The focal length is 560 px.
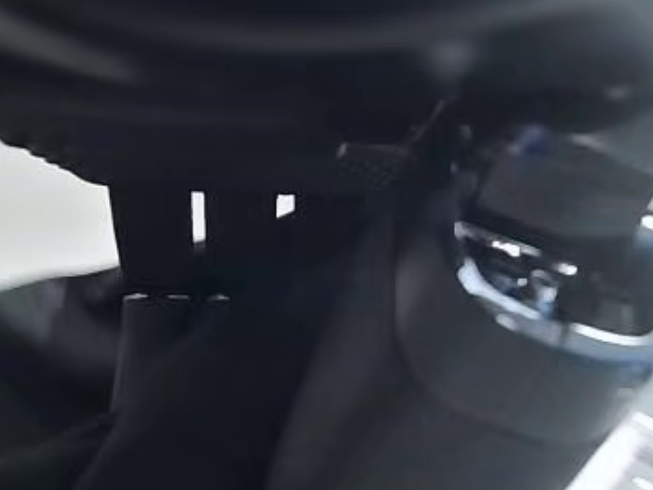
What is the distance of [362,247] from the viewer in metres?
0.063

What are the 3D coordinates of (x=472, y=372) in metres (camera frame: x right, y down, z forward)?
(0.014, 0.012, 0.055)

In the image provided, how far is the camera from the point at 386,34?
52mm

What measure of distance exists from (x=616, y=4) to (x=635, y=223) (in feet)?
0.067

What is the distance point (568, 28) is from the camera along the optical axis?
0.052 m

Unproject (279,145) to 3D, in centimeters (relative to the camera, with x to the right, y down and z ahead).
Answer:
(-0.5, -1.1, 6.5)

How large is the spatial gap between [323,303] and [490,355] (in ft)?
0.112

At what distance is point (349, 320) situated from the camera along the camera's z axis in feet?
0.202

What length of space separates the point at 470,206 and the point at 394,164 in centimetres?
1.5

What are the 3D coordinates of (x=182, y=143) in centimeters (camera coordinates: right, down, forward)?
(-1.7, -1.2, 6.6)

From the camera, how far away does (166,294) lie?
117mm

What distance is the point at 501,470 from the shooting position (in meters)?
0.060

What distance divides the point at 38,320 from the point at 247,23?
0.121 metres

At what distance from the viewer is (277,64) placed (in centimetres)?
5.4

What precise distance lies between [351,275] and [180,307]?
0.062m

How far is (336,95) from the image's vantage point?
0.058 meters

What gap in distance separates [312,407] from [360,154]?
0.098 feet

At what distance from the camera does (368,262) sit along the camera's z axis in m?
0.062
